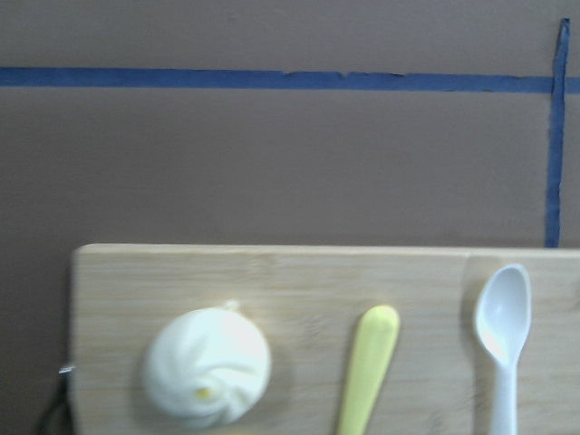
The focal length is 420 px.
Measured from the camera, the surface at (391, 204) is 0.244 metres away.
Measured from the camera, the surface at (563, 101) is 0.252 metres away.
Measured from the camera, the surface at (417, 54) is 0.239 metres away.
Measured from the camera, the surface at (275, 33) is 0.228 metres away.
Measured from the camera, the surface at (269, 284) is 0.222 metres away.
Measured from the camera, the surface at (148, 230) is 0.228 metres away.
